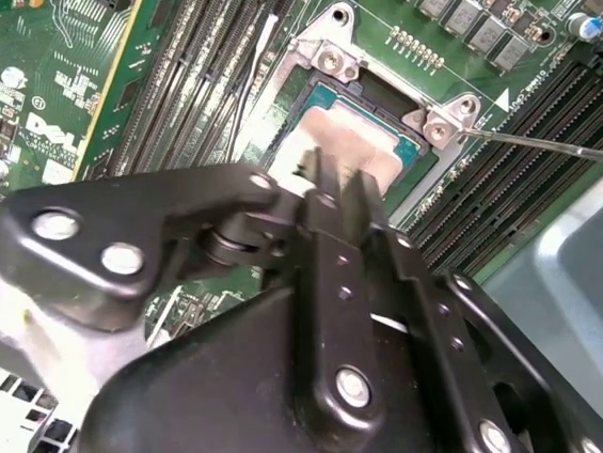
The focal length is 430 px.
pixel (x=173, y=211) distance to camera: 8.4 centimeters
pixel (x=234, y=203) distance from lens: 9.9 centimeters
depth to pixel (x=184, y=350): 6.2 centimeters
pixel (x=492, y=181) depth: 16.6 centimeters
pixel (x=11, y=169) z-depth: 18.0 centimeters
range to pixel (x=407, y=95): 14.9 centimeters
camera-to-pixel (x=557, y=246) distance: 17.2 centimeters
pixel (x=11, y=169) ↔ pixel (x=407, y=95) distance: 16.6 centimeters
